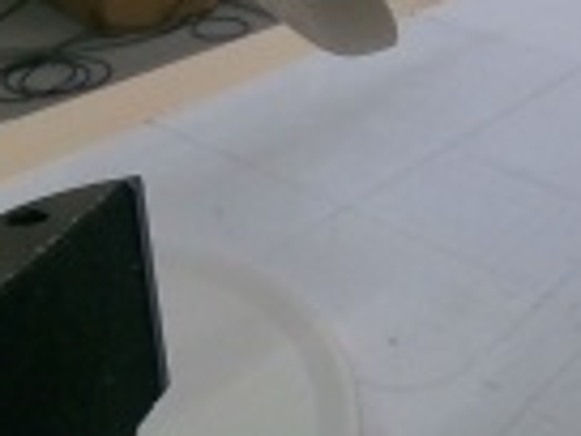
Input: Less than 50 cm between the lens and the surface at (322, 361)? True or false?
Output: True.
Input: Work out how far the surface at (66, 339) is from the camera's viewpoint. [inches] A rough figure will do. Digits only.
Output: 3
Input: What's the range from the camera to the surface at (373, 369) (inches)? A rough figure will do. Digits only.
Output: 12
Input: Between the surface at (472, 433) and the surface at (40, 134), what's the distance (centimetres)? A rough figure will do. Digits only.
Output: 28
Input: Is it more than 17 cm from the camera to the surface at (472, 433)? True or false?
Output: True.
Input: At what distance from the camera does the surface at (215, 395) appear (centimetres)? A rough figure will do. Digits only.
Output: 29
